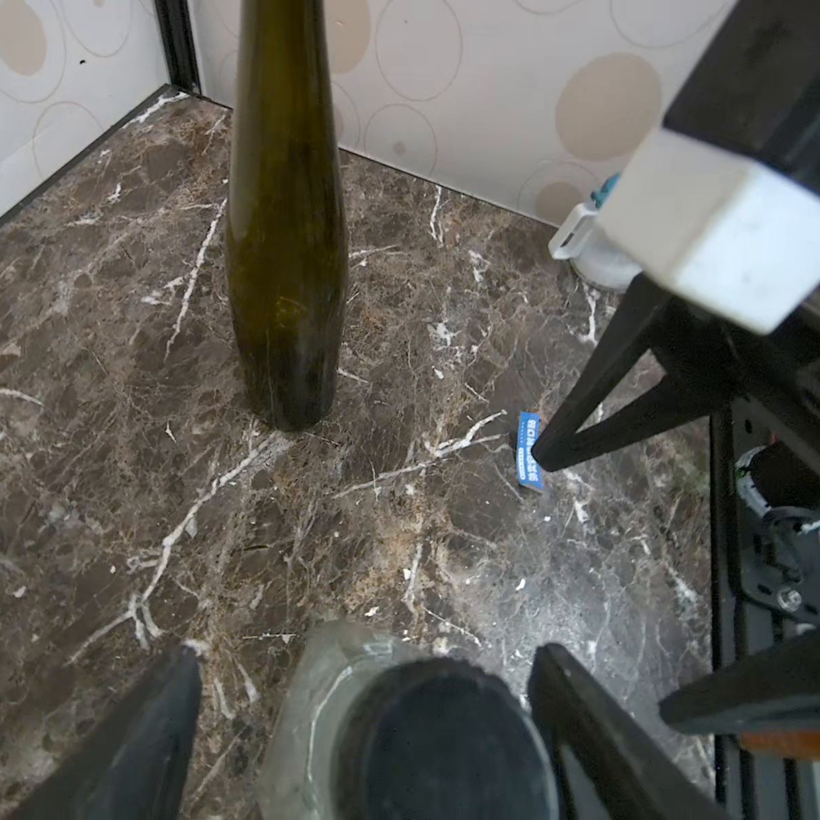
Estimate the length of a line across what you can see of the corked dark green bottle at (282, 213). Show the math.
Physical size ≈ 5.8 cm
Endpoints: (228, 217), (342, 209)
Size in pixels = √((342 - 228)² + (217 - 209)²) = 114 px
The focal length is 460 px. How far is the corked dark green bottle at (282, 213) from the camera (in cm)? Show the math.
Distance from the camera = focal length · physical size / size in pixels = 460 · 5.8 / 114 = 23.4 cm
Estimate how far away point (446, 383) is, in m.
0.422
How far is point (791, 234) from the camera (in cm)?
7.2
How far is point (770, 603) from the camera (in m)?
0.347
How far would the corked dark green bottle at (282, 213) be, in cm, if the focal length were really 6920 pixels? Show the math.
Distance from the camera = focal length · physical size / size in pixels = 6920 · 5.8 / 114 = 352.1 cm
